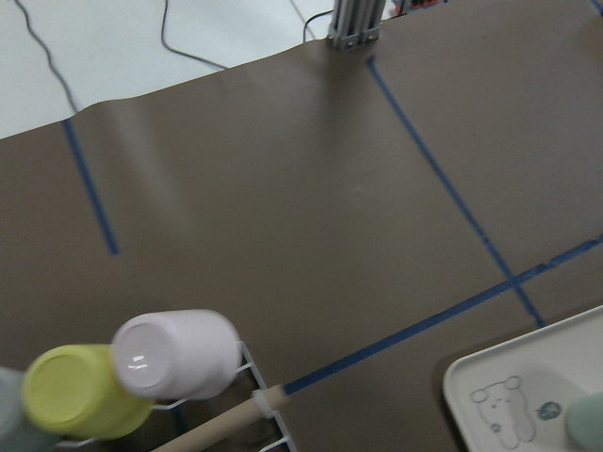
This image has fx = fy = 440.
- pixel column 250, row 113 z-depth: 54.2 cm
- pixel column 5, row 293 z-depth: 44.1 cm
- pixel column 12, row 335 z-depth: 42.7 cm
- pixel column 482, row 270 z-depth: 48.2 cm
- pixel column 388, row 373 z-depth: 43.8 cm
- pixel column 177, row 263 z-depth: 46.3 cm
